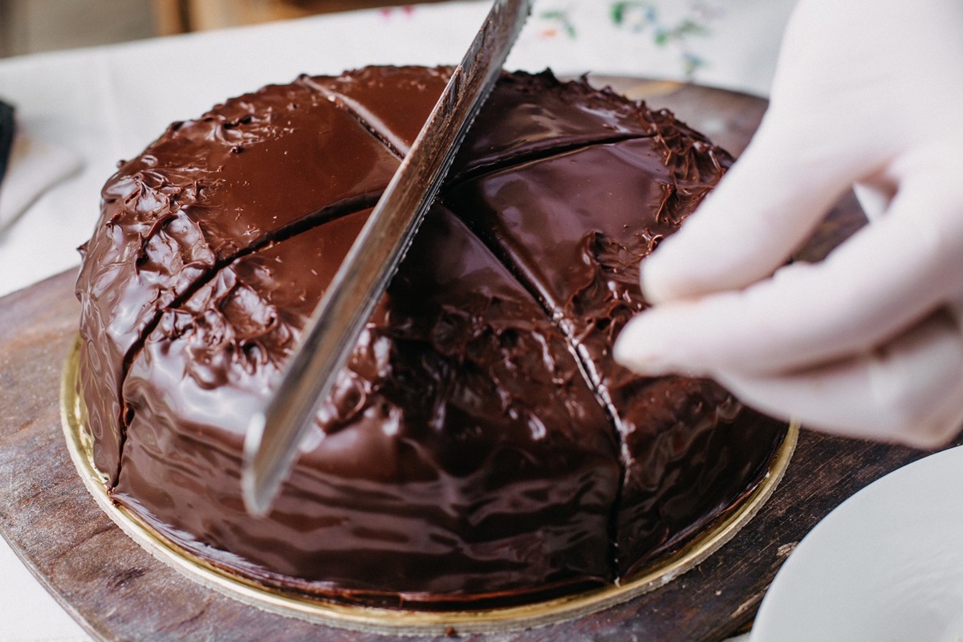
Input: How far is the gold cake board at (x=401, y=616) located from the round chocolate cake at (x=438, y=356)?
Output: 0.086 meters.
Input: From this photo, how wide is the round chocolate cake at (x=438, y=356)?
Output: 0.238 meters.
